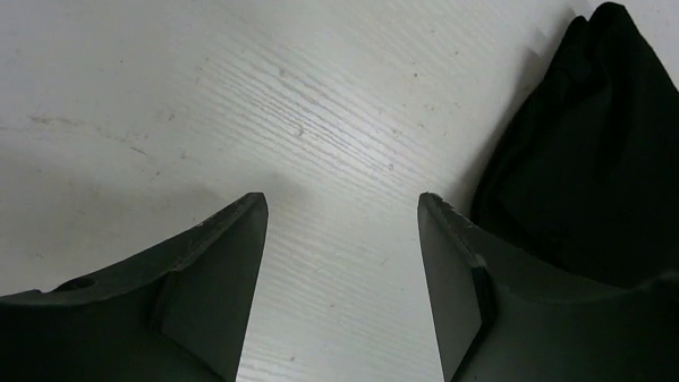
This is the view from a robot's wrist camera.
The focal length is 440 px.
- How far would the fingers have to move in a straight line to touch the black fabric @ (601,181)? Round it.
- 0.20 meters
